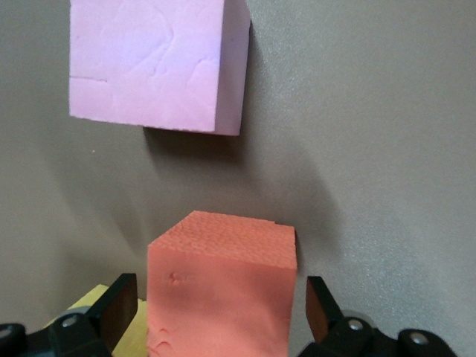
Check: the pink block seen at (156, 63) lies to the left of the end effector? -> Yep
tool tip to the orange block seen at (222, 269), distance please
Give it in millimeters. Roughly is fine. Digits only. -> 61
